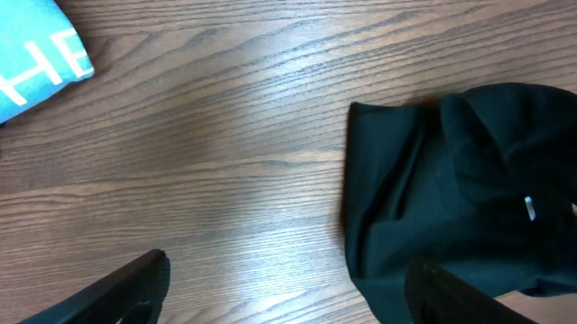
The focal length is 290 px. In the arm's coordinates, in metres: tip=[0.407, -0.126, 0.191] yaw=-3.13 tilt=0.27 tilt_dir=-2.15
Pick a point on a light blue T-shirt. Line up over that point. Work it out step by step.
Light blue T-shirt: at (45, 61)
Spot straight below the gripper: (258, 150)
Gap right in the image ≈ -0.139 m
Gap up in the image ≈ 0.073 m
Image right, in the arm's axes = (cos(yaw), sin(yaw)) = (cos(-3.13), sin(-3.13)) = (-1.000, -0.012)
Image up, in the arm's axes = (-sin(yaw), cos(yaw)) = (0.012, -1.000)
Move = gap right × image right + gap up × image up = -0.139 × (-1.000, -0.012) + 0.073 × (0.012, -1.000) = (0.140, -0.071) m
New position = tip + move = (0.407, -0.126) + (0.140, -0.071) = (0.547, -0.197) m
Distance to move = √(0.140² + (-0.071)²) = 0.157 m
Already lined up (within 0.02 m)? 0.157 ≥ 0.02, so no
